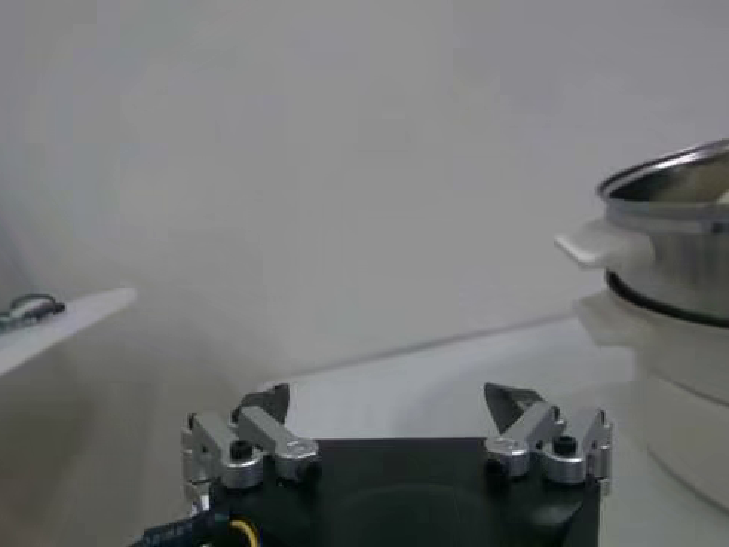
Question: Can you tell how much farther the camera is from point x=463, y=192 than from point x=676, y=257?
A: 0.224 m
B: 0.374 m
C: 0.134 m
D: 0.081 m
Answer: B: 0.374 m

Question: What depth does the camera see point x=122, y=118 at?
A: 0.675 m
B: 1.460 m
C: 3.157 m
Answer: A: 0.675 m

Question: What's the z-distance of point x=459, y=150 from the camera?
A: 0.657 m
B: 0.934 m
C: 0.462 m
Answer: A: 0.657 m

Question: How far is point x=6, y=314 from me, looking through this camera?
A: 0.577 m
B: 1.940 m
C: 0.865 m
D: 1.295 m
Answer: A: 0.577 m

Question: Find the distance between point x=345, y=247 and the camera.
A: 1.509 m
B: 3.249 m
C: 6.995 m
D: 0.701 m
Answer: D: 0.701 m

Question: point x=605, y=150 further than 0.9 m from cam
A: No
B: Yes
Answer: A: No

